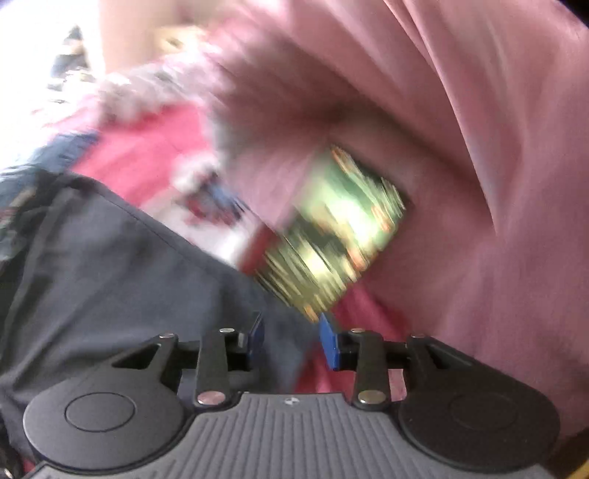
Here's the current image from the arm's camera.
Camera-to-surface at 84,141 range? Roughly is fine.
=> From the lens, the surface at 84,141 is about 16 inches away.
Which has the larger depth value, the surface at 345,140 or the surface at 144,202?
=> In terms of distance to the camera, between the surface at 345,140 and the surface at 144,202 the larger belongs to the surface at 144,202.
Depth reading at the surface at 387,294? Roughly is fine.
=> In this image, the depth of the surface at 387,294 is roughly 9 inches.
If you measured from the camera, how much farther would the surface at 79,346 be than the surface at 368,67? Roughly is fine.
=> The depth of the surface at 79,346 minus the depth of the surface at 368,67 comes out to 2 inches.
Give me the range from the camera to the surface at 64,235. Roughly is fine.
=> The distance from the camera to the surface at 64,235 is 10 inches.
